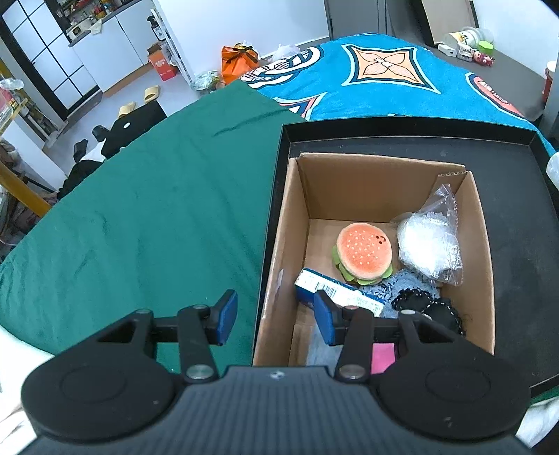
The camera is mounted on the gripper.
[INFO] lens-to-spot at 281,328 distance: 18.0 cm
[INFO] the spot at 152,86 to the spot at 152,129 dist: 148.4 cm
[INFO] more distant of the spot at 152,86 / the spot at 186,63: the spot at 152,86
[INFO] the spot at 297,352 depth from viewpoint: 22.0 cm
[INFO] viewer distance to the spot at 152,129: 48.5 cm
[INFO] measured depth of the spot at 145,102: 151.0 cm
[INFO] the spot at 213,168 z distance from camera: 38.2 cm
